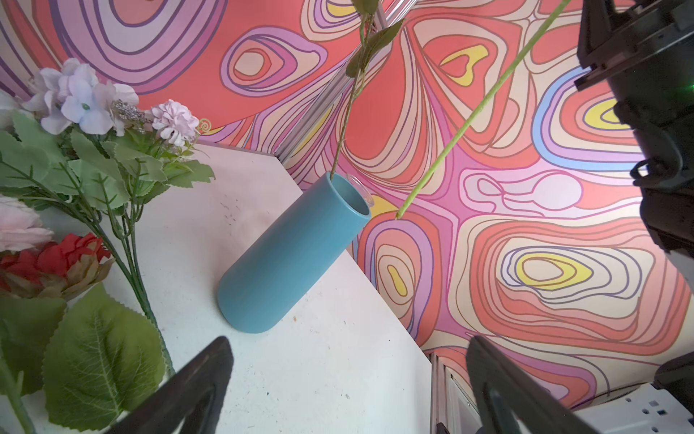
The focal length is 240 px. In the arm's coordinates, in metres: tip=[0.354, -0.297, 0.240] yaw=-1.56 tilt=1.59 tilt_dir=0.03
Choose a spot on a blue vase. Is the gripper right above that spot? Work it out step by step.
Blue vase: pixel (300, 246)
Spot straight below the gripper: below the image
Offset right in the image ≈ 0.002 m
Offset up in the image ≈ 0.162 m
Image right, in the arm's axes = (cos(yaw), sin(yaw)) = (cos(-1.56), sin(-1.56)) = (0.011, -1.000)
Image up, in the arm's axes = (-sin(yaw), cos(yaw)) = (1.000, 0.011)
Move = offset right × image right + offset up × image up = 0.002 × (0.011, -1.000) + 0.162 × (1.000, 0.011) = (0.162, 0.000) m
New position = tip + move = (0.354, -0.297) + (0.162, 0.000) = (0.516, -0.297) m
Distance to move = √(0.162² + 0.000²) = 0.162 m
Lined up (within 0.02 m)? 0.162 ≥ 0.02, so no
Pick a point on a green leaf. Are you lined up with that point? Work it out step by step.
Green leaf: pixel (105, 360)
Spot straight below the gripper: below the image
Offset right in the image ≈ -0.071 m
Offset up in the image ≈ 0.058 m
Image right, in the arm's axes = (cos(yaw), sin(yaw)) = (cos(-1.56), sin(-1.56)) = (0.011, -1.000)
Image up, in the arm's axes = (-sin(yaw), cos(yaw)) = (1.000, 0.011)
Move = offset right × image right + offset up × image up = -0.071 × (0.011, -1.000) + 0.058 × (1.000, 0.011) = (0.057, 0.072) m
New position = tip + move = (0.354, -0.297) + (0.057, 0.072) = (0.411, -0.225) m
Distance to move = √(0.057² + 0.072²) = 0.092 m
Lined up (within 0.02 m)? 0.092 ≥ 0.02, so no
